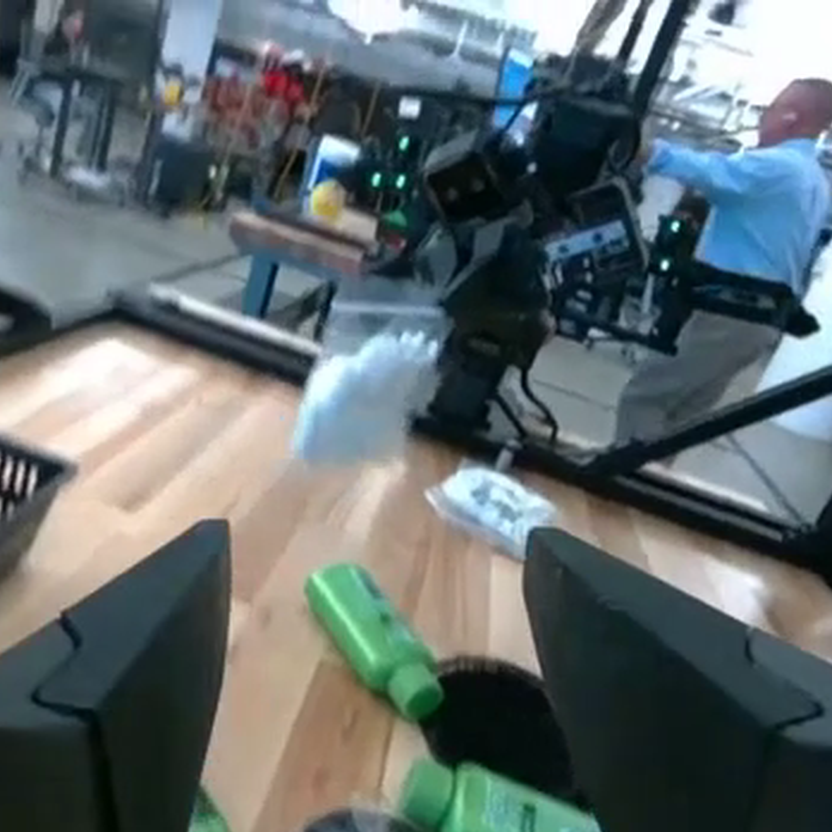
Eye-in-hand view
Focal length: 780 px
Operator: How wide is the green bottle near (386, 653) from the gripper's point of view in inches?
Robot: Approx. 1.4 inches.
Operator: What's the z-distance of the green bottle near (386, 653) from the camera in inches?
Robot: Approx. 14.9 inches.
